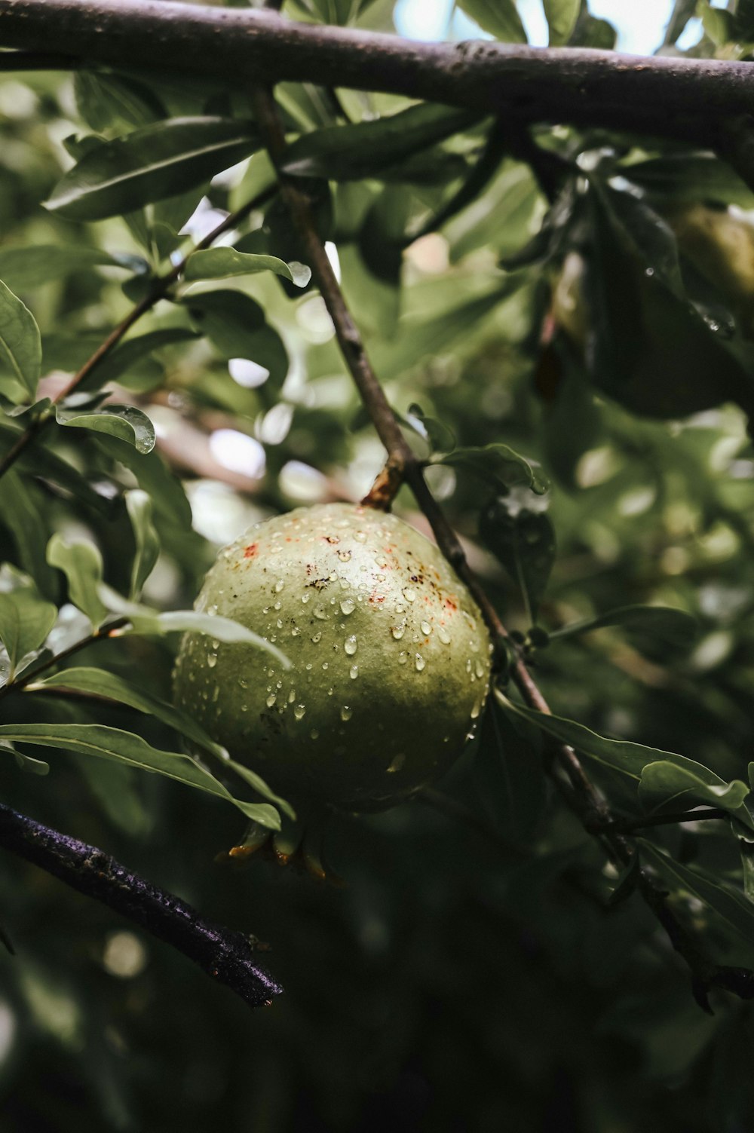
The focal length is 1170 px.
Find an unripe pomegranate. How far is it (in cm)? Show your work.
Position in the image: (340, 657)
Endpoints: (240, 537), (438, 775)
Size in the image = √((438 - 240)² + (775 - 537)²) = 310 px
Physical size ≈ 7.5 cm
Depth = focal length · physical size / size in the image = 1170 · 7.5 / 310 = 28.3 cm
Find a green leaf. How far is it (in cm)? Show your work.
Position in the image: (157, 711)
Endpoints: (65, 669), (294, 811)
Size in the image = √((294 - 65)² + (811 - 669)²) = 269 px
Physical size ≈ 6.0 cm
Depth = focal length · physical size / size in the image = 1170 · 6.0 / 269 = 26.1 cm
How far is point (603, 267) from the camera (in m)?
0.375
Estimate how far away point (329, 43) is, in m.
0.327
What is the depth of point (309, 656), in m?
0.277
